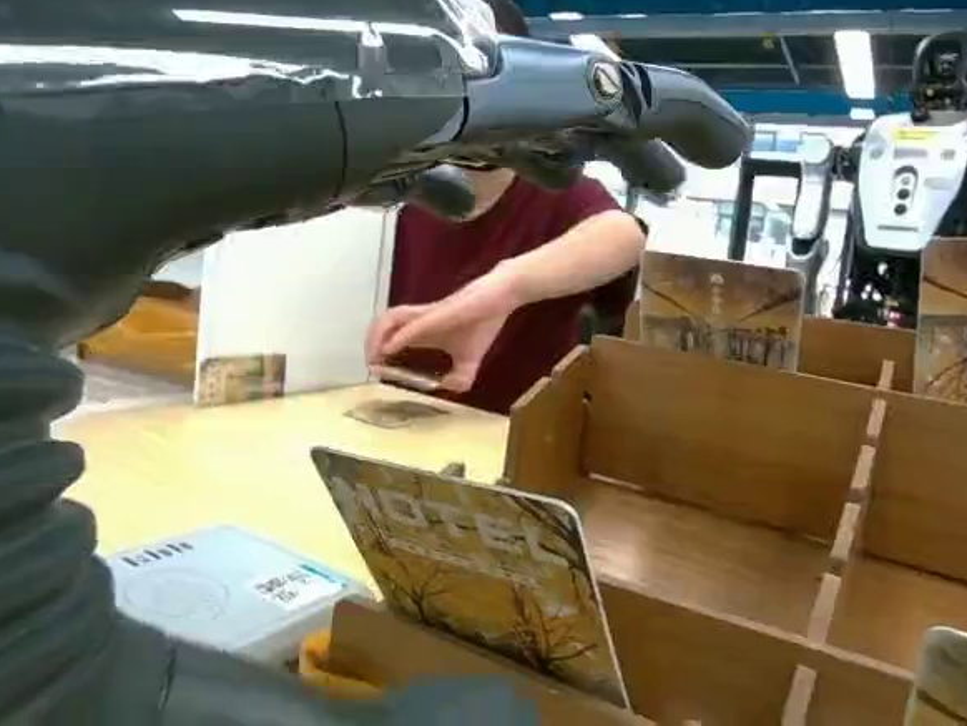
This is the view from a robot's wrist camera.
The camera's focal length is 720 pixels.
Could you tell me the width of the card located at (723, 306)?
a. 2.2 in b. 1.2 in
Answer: b.
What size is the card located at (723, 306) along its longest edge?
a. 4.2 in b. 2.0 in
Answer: b.
